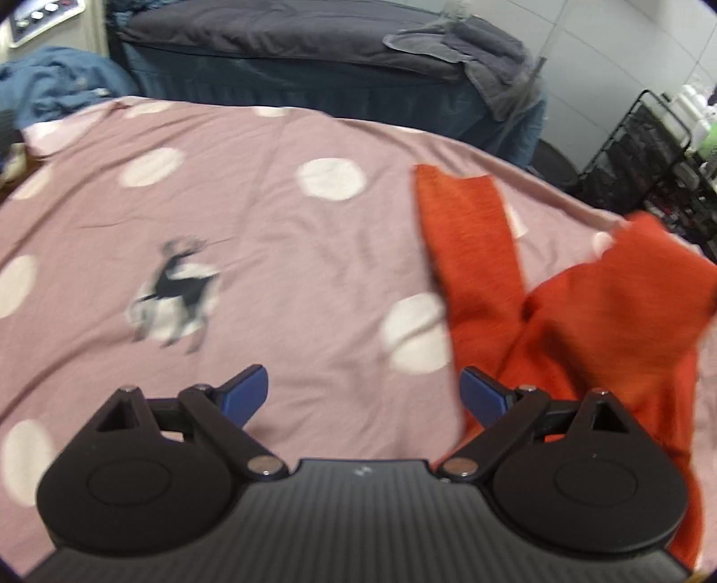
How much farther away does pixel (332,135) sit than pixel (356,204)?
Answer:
about 54 mm
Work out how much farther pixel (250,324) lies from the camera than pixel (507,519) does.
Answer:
about 185 mm
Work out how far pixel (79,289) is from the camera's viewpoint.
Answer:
about 203 mm
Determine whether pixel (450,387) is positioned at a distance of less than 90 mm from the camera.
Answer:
no
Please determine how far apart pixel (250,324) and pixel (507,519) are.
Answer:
about 213 mm
